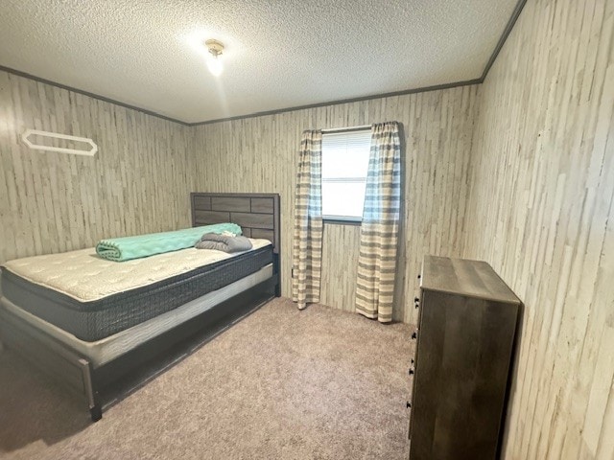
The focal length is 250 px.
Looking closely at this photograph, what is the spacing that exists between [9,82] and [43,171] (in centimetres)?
71

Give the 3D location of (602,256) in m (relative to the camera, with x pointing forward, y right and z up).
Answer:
(0.59, 0.69, -0.06)

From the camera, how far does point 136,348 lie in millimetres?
1694

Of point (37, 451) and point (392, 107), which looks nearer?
point (37, 451)

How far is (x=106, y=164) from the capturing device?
2.77 metres

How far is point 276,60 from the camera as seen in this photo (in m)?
1.92

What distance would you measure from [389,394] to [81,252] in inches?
117

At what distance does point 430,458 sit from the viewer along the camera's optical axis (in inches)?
46.2

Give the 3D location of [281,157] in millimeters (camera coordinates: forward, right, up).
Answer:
(3137, -318, 906)

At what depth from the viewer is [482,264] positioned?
1.52 m

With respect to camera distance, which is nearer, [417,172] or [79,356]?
[79,356]

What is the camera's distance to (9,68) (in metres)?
2.04

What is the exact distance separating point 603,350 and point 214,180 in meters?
3.84

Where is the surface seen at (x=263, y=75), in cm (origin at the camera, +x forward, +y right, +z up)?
(215, -37, 133)

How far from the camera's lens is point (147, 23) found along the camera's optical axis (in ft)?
4.93

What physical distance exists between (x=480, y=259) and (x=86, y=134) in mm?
3785

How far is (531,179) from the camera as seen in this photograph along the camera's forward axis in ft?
3.41

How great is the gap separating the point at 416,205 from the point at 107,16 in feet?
8.88

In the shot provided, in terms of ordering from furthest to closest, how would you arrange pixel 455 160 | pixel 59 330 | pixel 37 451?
pixel 455 160 → pixel 59 330 → pixel 37 451

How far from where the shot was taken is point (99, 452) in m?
1.32

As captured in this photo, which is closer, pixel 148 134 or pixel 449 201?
pixel 449 201

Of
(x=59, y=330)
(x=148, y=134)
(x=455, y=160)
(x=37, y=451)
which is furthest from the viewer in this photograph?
(x=148, y=134)

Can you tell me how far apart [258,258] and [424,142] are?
2166mm
